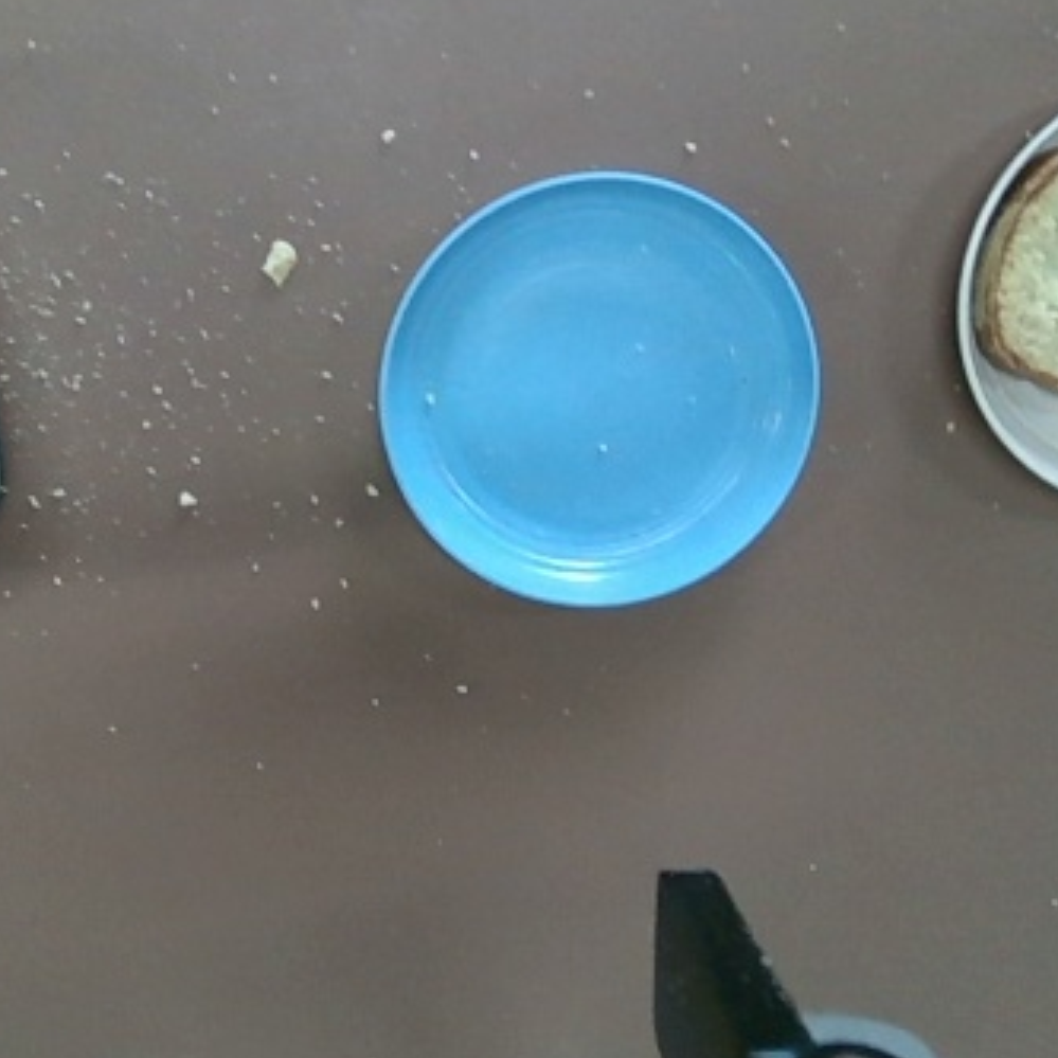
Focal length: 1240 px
Edge to edge, how wide is the blue plate?
19.4 cm.
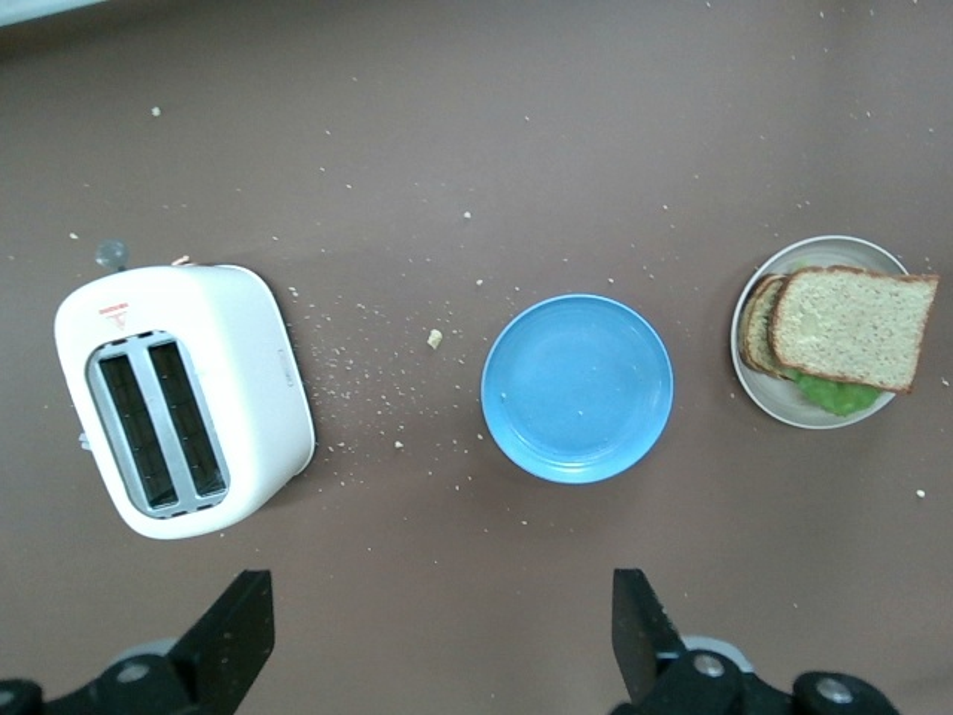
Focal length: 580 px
Edge to edge, how wide is the toaster?
18.4 cm.
